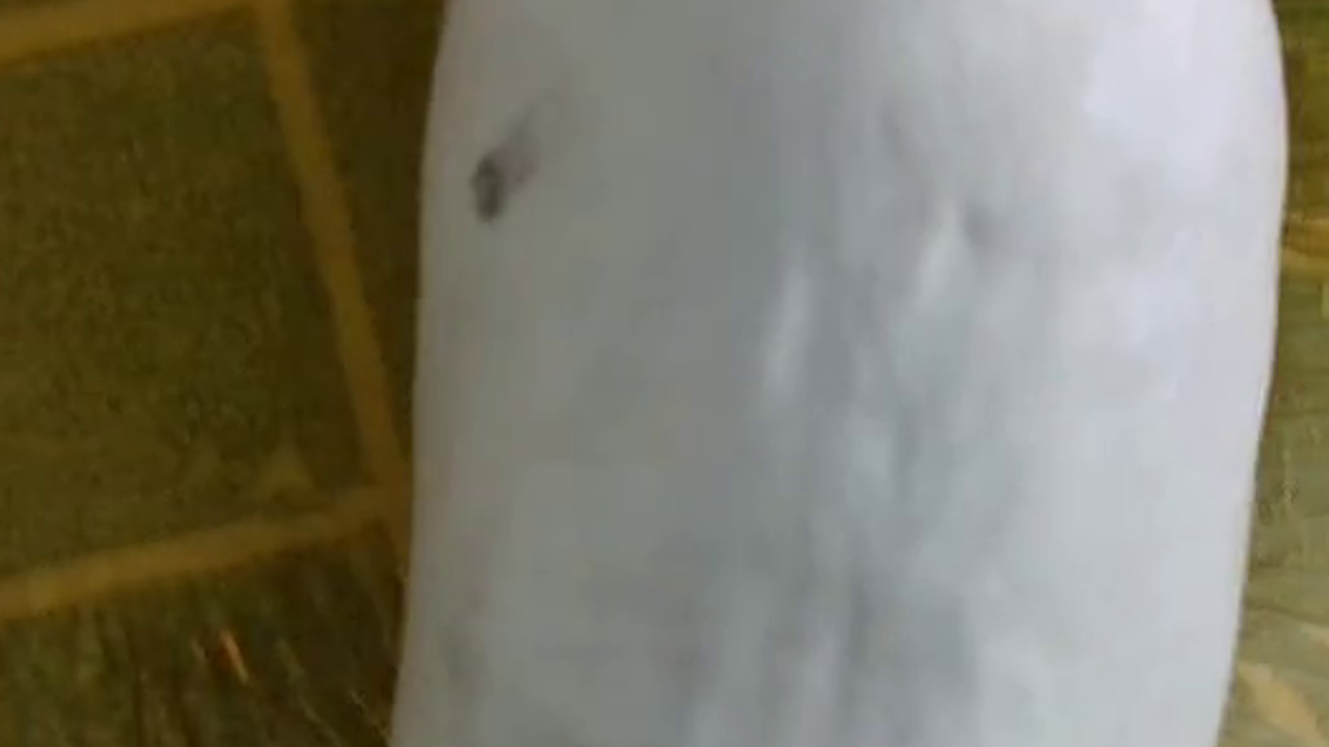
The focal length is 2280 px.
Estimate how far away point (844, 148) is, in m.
0.124
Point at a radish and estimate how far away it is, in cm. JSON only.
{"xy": [851, 251], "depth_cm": 12.5}
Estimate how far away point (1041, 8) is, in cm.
12.5
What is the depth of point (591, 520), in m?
0.130
